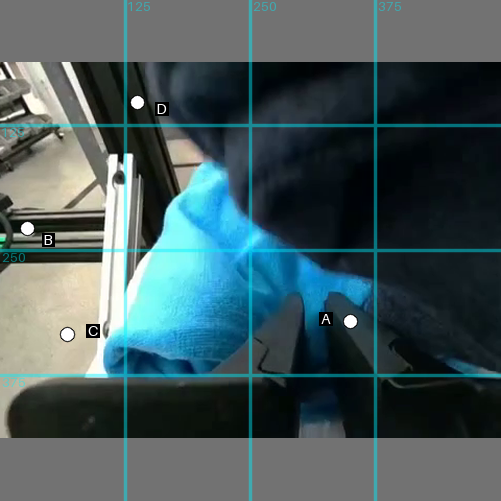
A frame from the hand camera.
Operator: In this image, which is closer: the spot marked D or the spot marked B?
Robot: the spot marked D
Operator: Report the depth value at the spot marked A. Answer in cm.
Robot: 8.0 cm
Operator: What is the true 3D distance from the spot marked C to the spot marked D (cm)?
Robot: 138.0 cm
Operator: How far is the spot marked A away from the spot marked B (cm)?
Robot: 42.7 cm
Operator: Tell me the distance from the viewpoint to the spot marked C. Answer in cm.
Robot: 138.7 cm
